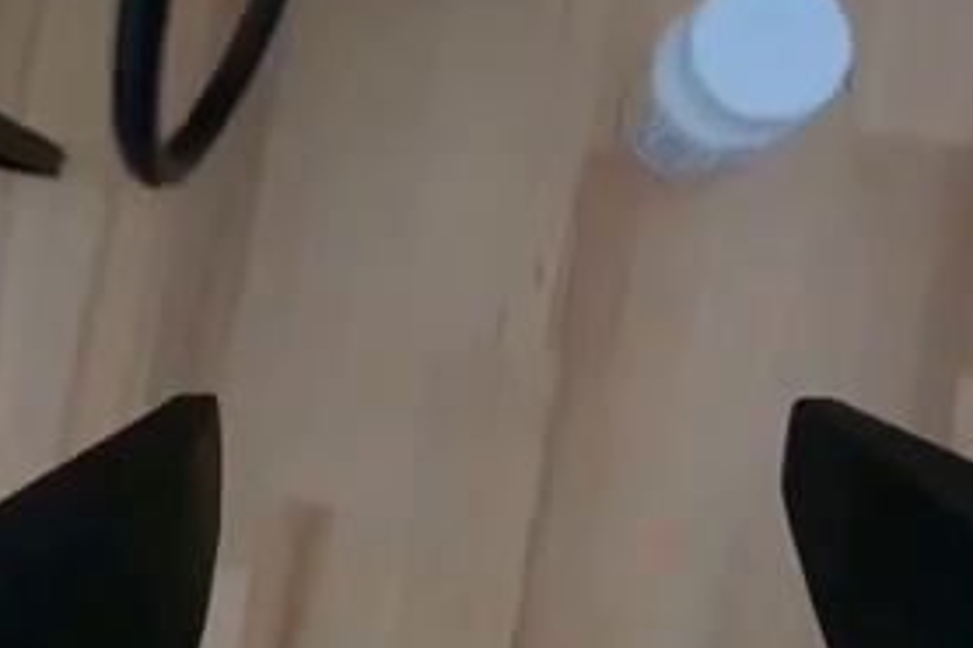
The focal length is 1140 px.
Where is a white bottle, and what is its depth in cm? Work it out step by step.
Pixel: (757, 54)
Edges: (685, 19), (787, 135)
Size in pixels = sqrt((787 - 685)^2 + (135 - 19)^2) = 154 px
Real size: about 4.2 cm
Depth = focal length * real size / size in pixels = 1140 * 4.2 / 154 = 31.1 cm
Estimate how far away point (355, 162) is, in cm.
40.1
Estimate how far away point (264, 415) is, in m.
0.395
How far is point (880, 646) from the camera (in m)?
0.090
